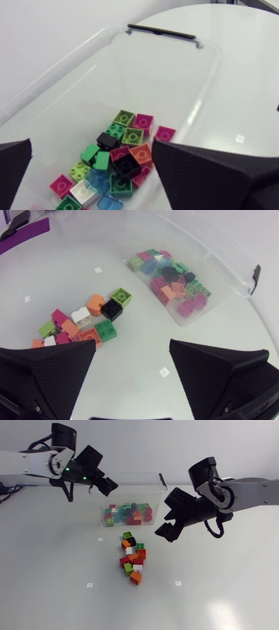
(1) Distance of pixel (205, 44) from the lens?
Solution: Roughly 238 mm
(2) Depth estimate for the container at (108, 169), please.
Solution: Roughly 295 mm
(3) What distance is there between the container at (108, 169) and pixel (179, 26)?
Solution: Roughly 552 mm
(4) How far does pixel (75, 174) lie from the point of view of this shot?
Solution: Roughly 295 mm
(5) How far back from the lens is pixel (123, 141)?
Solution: Roughly 329 mm
